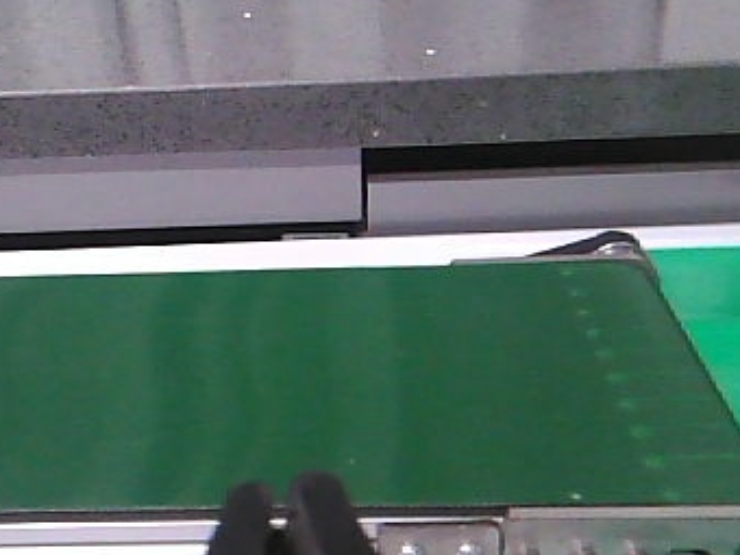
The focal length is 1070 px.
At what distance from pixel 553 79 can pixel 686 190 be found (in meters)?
0.108

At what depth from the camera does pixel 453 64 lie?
0.589 metres

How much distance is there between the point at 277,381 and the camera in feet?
1.167

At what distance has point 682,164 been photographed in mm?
617

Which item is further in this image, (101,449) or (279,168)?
(279,168)

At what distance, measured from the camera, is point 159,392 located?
34.9 centimetres

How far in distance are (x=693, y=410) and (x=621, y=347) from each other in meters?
0.040

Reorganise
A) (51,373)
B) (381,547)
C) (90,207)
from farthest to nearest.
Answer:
1. (90,207)
2. (51,373)
3. (381,547)

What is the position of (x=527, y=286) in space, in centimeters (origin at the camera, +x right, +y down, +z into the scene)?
(5.9, 0.3, 41.2)

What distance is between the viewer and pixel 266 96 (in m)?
0.570

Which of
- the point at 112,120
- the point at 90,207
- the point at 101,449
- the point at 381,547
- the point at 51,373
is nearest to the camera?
the point at 381,547

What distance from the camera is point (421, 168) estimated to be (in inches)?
24.28

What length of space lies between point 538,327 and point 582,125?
228 mm

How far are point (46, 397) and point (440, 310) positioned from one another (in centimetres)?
14.5

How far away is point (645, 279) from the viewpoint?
1.367ft

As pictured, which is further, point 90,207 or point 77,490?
point 90,207

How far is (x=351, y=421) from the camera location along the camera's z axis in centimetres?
33.5

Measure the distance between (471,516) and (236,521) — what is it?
0.203m

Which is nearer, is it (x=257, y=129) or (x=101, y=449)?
(x=101, y=449)

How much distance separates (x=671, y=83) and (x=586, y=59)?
0.149ft

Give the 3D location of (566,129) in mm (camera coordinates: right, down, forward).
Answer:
(105, -79, 585)

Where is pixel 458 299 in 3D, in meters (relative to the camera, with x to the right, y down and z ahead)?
(0.033, 0.008, 0.404)

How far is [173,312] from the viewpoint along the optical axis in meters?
0.399
